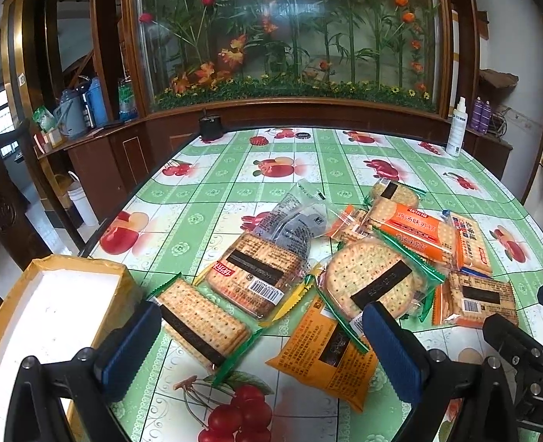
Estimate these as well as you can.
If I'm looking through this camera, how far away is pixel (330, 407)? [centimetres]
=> 12.7
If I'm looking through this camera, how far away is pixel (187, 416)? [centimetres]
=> 12.1
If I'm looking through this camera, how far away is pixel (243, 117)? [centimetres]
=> 116.5
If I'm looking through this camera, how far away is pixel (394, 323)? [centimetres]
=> 8.3
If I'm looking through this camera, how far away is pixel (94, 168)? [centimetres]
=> 116.5
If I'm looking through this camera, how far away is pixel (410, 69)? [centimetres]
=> 100.0
